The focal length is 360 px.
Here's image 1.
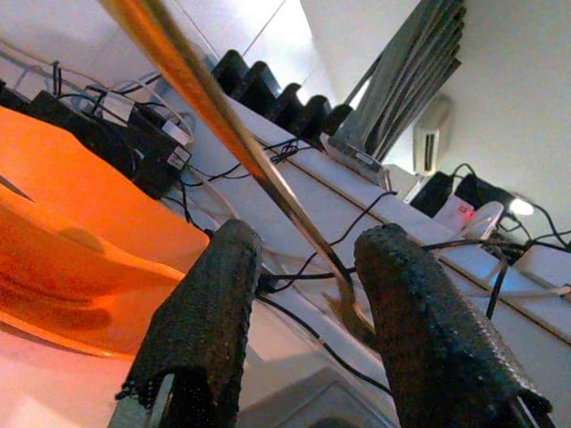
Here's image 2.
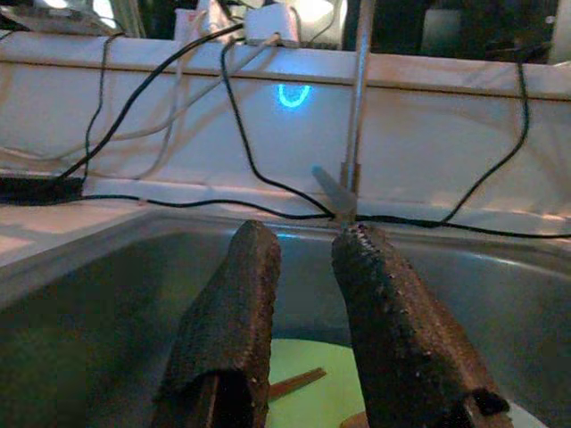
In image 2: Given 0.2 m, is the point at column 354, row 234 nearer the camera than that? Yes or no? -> yes
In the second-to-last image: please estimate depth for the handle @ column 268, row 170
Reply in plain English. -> 0.063 m.
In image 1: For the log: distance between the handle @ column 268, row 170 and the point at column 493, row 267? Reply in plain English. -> Looks like 0.473 m.
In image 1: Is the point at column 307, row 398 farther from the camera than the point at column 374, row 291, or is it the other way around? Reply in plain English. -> That's the point at column 307, row 398.
